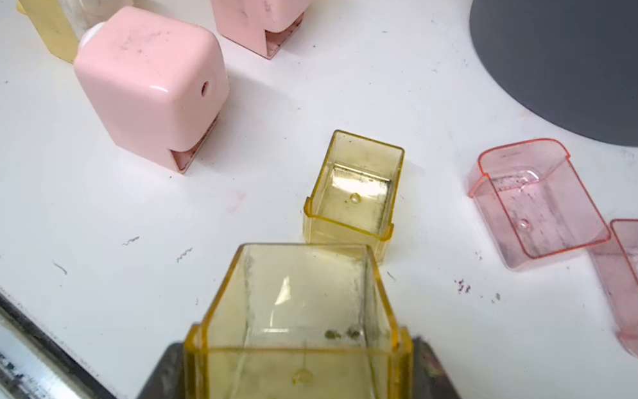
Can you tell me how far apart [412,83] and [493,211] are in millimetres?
109

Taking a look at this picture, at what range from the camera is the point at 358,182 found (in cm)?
28.0

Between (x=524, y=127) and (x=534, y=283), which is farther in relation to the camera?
(x=524, y=127)

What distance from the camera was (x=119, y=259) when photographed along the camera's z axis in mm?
253

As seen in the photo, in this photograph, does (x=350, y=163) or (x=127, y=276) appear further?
(x=350, y=163)

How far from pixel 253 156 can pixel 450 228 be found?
0.132m

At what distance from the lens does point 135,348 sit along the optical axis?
234 mm

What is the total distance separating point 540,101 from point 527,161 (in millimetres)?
53

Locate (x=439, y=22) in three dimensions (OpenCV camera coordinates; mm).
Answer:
(103, -142, 356)

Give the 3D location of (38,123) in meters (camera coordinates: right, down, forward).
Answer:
(-0.200, -0.051, 0.293)

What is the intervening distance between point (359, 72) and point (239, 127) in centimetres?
10.3

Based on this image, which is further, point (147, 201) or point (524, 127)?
point (524, 127)

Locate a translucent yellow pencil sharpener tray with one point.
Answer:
[299, 371]

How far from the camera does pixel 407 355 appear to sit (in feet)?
0.299

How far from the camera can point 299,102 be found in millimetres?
311

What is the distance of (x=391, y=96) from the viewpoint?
317 mm

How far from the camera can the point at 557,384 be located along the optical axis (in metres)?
0.236

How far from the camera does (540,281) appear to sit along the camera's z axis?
0.259 m
